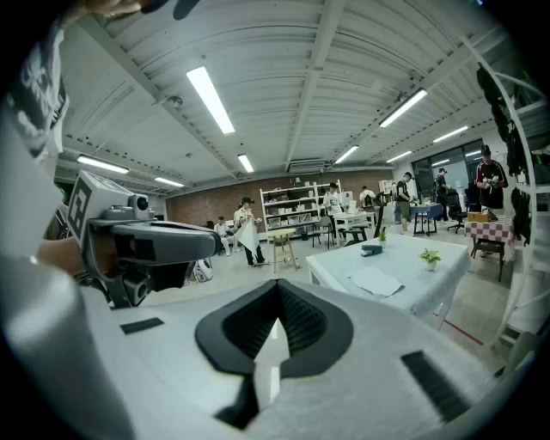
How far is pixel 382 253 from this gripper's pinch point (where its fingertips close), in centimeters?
82.7

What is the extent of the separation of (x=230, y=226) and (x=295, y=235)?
245.2cm

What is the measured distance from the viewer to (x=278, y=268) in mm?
2438

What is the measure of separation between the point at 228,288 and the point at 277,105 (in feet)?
10.58

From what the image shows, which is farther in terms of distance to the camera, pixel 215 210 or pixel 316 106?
pixel 215 210

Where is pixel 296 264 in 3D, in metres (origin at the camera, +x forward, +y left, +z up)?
(2.295, -0.374, -0.898)

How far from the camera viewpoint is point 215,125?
2.13 m

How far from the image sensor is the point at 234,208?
487.6 cm

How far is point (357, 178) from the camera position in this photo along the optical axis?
4750mm

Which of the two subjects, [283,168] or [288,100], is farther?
[283,168]

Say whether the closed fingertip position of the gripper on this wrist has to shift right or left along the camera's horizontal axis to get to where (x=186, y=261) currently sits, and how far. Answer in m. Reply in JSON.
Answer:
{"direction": "left", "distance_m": 0.074}

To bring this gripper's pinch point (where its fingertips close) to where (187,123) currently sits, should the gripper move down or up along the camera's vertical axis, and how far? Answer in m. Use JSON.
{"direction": "up", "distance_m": 1.745}

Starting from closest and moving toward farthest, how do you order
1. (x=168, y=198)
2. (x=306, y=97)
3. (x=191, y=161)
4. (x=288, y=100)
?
(x=306, y=97)
(x=288, y=100)
(x=191, y=161)
(x=168, y=198)

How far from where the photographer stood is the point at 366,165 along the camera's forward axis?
4681 millimetres

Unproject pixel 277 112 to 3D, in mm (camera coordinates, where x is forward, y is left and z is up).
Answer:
(2057, -24, 1959)

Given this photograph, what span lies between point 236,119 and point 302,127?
1.50m

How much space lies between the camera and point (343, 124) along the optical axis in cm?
250.3

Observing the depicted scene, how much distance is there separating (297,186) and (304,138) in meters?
1.90

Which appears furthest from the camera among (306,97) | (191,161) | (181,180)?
(181,180)

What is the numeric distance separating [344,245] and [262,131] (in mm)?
3395

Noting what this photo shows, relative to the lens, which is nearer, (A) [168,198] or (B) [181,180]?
(B) [181,180]

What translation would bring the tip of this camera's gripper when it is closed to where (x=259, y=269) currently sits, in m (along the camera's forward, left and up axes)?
(2.411, 0.336, -1.043)

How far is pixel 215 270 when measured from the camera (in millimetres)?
2652

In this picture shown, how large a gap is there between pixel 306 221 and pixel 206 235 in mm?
4665

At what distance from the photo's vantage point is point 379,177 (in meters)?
4.67

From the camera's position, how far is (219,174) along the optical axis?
14.895 feet

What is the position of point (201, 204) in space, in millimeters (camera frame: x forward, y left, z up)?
(4843, 3033, 480)
